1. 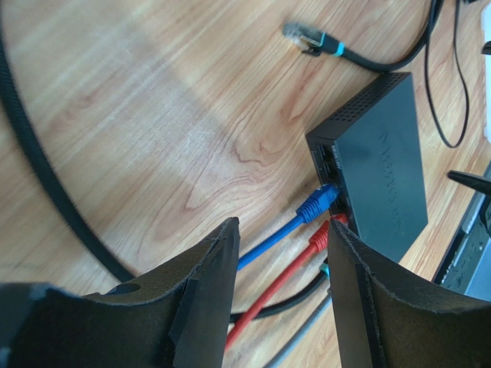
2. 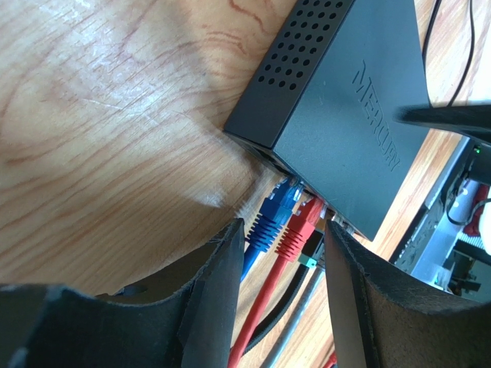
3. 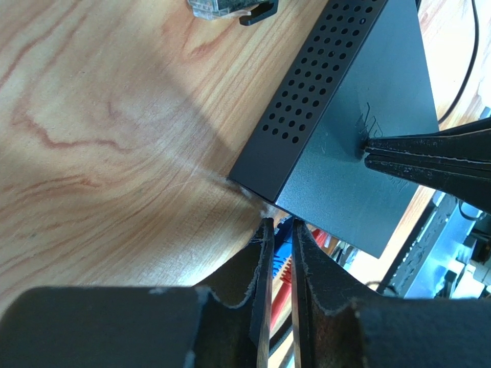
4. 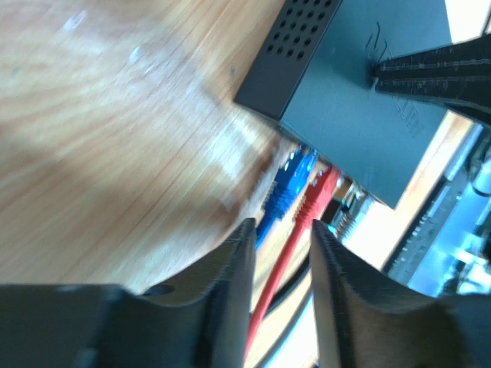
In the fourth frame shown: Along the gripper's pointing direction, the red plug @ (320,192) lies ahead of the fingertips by 24 mm.
